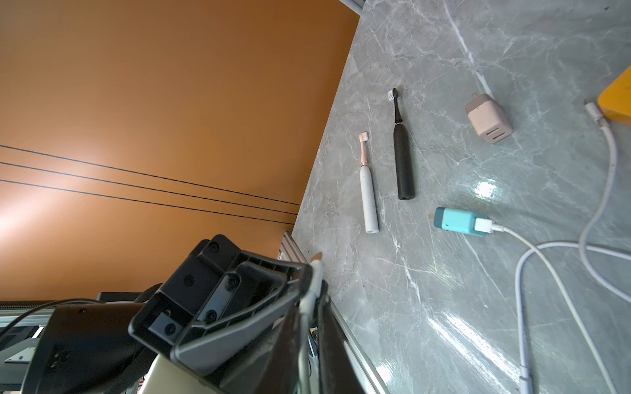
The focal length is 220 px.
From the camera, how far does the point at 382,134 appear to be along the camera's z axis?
47.1 cm

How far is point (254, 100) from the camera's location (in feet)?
2.08

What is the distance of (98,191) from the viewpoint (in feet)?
1.83

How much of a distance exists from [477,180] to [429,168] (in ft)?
0.24

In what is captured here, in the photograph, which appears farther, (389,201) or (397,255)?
(389,201)

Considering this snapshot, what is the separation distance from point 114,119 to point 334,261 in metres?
0.61

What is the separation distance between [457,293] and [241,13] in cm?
71.3

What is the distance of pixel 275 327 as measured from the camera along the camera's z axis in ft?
0.35

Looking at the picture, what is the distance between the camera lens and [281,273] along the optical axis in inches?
4.95

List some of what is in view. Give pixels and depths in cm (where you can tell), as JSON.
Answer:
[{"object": "teal adapter", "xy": [458, 221], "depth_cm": 28.1}, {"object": "beige adapter", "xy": [488, 119], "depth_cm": 26.4}, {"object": "white charging cable", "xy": [315, 270]}]

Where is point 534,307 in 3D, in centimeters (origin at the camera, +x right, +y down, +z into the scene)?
(23.6, 11.3, 23.1)

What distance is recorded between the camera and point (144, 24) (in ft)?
1.62

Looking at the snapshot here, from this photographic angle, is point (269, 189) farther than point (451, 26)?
Yes

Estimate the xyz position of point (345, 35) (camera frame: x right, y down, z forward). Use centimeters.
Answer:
(11.2, -44.9, 67.8)

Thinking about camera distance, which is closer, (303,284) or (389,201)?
(303,284)

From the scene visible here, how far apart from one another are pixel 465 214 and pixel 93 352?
371mm

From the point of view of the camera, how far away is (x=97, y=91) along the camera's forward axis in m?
0.50

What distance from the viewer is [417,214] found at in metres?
0.37
